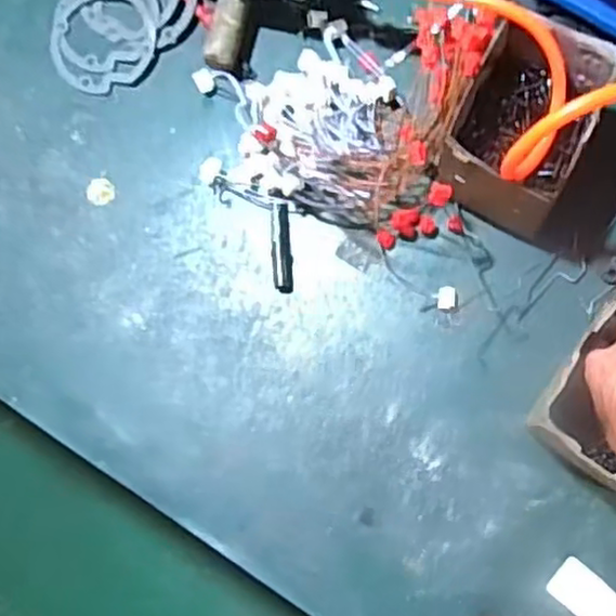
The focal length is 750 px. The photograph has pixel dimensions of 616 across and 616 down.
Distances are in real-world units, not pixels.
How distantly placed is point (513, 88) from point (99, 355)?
1.410 ft

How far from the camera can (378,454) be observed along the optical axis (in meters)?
0.633

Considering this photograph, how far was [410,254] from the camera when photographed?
66.5cm

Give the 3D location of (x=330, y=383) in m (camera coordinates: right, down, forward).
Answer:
(0.025, 0.069, 0.654)

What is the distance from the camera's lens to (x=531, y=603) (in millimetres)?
576

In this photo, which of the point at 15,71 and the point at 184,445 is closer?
the point at 184,445

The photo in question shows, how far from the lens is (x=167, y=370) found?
27.11 inches

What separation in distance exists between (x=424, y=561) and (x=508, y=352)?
19.2 centimetres

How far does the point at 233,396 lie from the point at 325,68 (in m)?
0.304

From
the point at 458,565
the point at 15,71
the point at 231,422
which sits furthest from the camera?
the point at 15,71

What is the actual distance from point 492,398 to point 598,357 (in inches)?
4.80

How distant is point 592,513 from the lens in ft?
1.908

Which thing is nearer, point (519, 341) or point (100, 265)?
point (519, 341)

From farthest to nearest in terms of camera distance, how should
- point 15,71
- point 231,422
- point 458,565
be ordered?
point 15,71, point 231,422, point 458,565

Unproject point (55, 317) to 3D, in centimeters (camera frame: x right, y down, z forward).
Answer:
(-21.5, 1.4, 71.8)

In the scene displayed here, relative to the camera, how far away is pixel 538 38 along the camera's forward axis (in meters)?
0.588

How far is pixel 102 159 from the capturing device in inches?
29.23

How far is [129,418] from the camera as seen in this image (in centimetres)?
68.6

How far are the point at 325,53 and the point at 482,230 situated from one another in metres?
0.213

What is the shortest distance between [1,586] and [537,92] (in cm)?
127.7

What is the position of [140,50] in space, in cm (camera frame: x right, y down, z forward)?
(-14.3, -23.1, 74.8)

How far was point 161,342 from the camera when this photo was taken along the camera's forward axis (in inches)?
27.35
